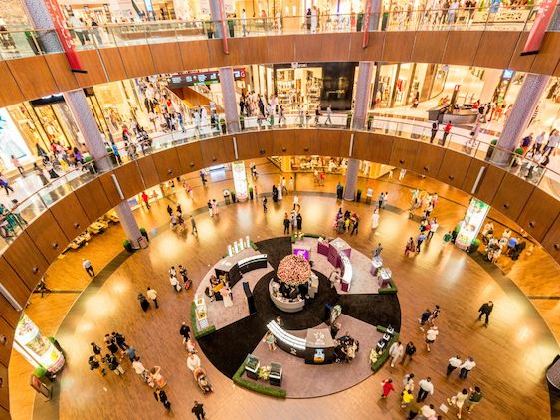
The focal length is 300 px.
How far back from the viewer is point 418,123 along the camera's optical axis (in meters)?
17.7

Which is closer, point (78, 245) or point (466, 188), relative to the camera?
point (466, 188)

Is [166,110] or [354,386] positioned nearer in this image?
[354,386]

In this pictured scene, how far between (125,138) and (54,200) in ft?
17.8

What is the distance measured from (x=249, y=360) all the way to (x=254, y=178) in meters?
15.8

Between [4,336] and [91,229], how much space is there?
40.9 feet

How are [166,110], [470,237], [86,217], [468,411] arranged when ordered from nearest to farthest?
[468,411], [86,217], [470,237], [166,110]

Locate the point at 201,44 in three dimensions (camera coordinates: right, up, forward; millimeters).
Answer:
(-4136, 8718, 15995)

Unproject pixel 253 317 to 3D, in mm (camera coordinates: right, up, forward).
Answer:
(-1274, -5120, 14432)

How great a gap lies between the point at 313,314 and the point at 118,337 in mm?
8583

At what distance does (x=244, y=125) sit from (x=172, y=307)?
1128 centimetres

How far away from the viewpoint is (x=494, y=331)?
526 inches

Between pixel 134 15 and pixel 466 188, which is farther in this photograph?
pixel 134 15

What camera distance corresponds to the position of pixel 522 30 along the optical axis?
11513 millimetres

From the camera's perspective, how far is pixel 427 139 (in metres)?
16.1

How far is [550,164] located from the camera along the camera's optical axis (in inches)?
513

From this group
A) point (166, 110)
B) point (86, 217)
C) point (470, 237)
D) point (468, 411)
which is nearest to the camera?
point (468, 411)

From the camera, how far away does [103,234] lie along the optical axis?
2030cm

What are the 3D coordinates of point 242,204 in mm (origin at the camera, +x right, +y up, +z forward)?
(-2807, 408, 22580)

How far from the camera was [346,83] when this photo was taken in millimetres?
23071

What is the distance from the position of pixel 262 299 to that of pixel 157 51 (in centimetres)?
1331

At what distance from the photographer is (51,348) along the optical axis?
40.5 ft

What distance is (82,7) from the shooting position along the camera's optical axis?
69.7 feet
